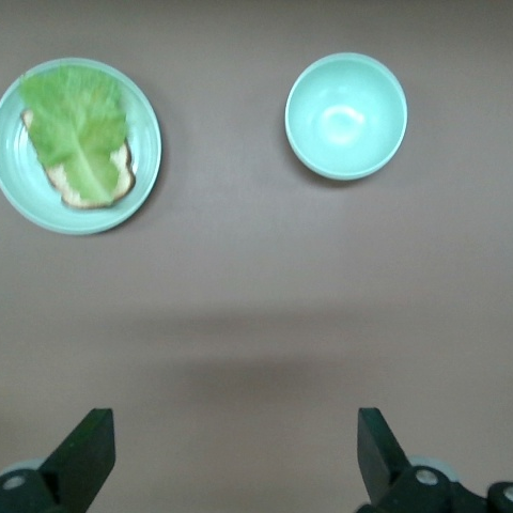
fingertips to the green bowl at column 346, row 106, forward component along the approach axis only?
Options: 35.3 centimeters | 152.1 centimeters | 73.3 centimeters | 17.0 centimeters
35.3 centimeters
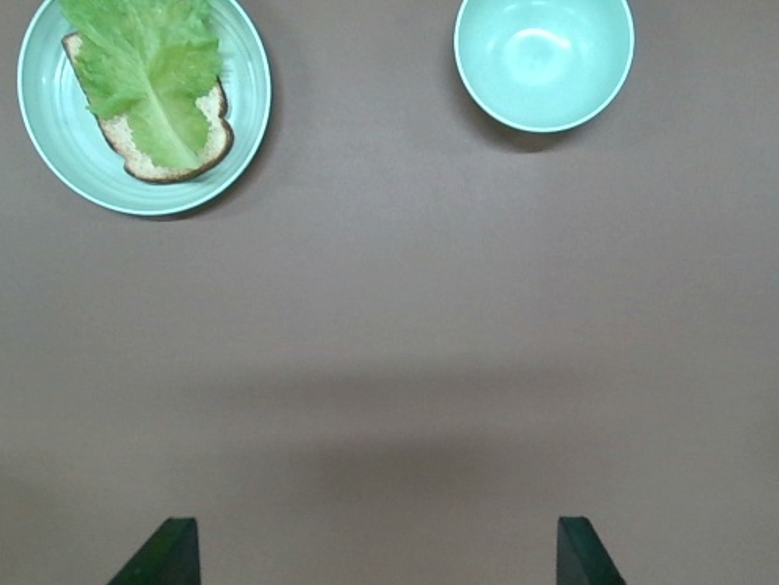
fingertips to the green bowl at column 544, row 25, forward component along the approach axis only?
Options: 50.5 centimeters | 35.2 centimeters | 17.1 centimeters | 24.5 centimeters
35.2 centimeters
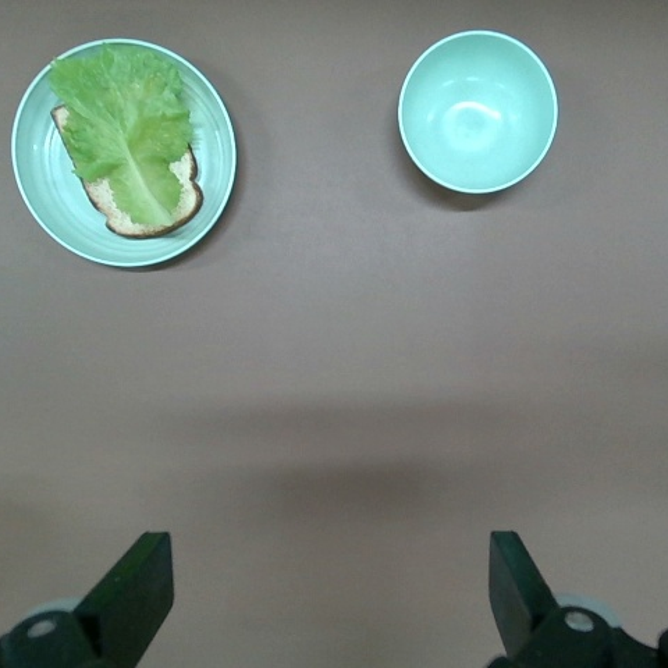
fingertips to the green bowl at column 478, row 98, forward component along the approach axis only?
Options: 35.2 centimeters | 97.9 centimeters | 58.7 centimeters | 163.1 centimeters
35.2 centimeters
